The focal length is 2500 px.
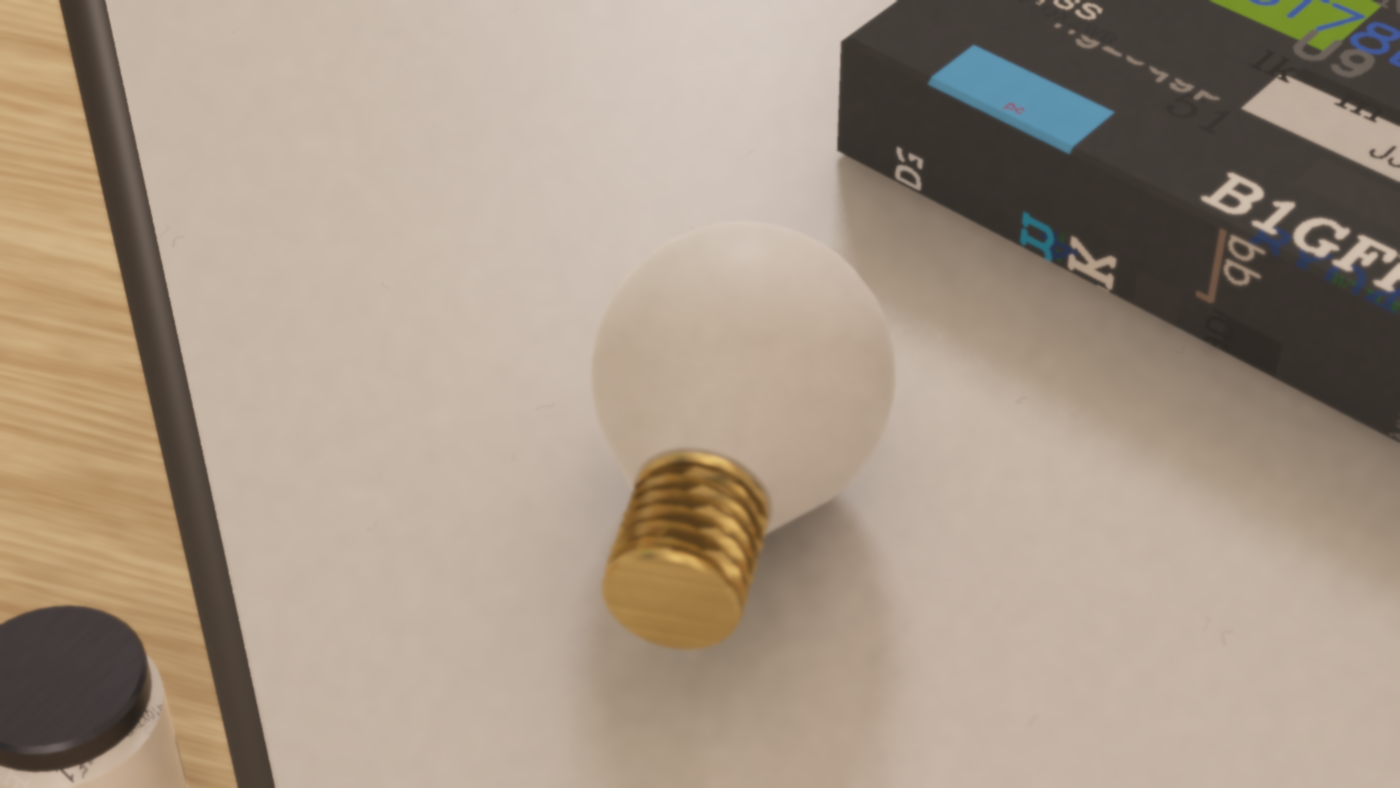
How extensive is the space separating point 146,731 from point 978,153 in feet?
2.205

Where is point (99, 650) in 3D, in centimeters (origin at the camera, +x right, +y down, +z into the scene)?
(-23.0, 9.8, 96.1)

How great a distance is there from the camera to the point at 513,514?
323mm

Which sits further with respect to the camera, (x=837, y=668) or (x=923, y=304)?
(x=923, y=304)

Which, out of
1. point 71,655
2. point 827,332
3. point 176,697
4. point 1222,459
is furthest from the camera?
point 176,697

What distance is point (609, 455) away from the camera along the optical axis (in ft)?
1.083

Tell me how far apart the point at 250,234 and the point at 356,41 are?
0.048 meters

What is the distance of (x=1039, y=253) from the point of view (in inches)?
14.03

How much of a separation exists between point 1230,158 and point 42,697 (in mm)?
700

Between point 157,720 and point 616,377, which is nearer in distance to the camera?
point 616,377

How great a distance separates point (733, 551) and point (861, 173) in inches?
3.98

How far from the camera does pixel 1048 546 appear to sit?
0.318 meters

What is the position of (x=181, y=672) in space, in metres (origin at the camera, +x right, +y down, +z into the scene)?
(-0.230, 0.124, 1.111)

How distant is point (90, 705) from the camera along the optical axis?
3.088 feet

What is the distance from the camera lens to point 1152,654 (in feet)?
1.000

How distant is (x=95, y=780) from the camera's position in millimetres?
942

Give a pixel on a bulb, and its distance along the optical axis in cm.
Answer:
(730, 414), 29.3 cm

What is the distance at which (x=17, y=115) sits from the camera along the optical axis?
1.401m
